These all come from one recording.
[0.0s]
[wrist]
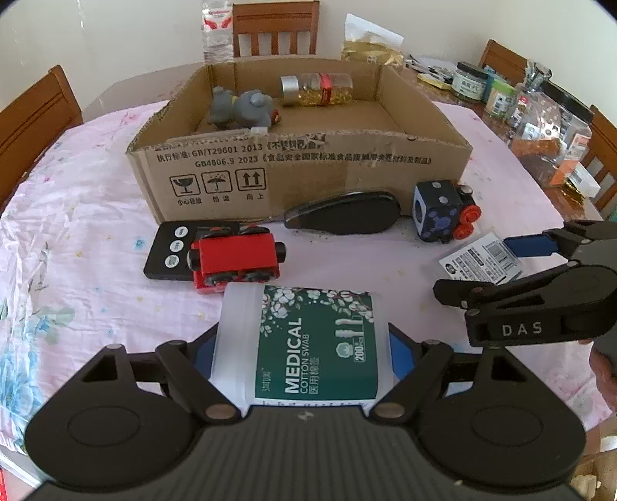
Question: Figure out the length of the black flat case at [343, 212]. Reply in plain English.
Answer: Estimated 86 millimeters.

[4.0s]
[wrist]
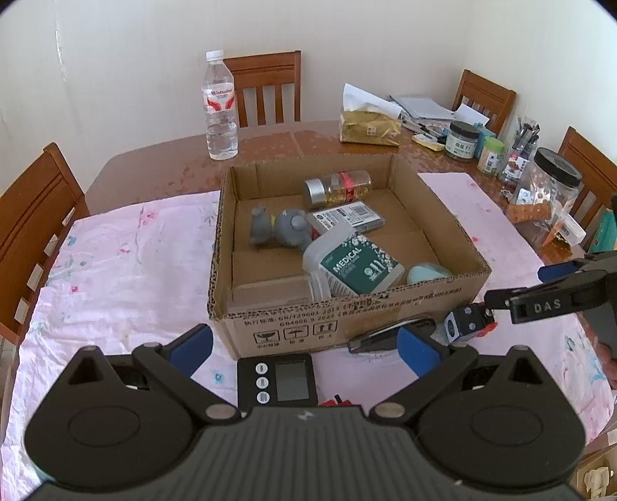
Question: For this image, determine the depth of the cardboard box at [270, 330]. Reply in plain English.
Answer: Looks like 214 millimeters.

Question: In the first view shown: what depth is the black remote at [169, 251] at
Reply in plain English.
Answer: The black remote at [169, 251] sits about 193 millimeters away.

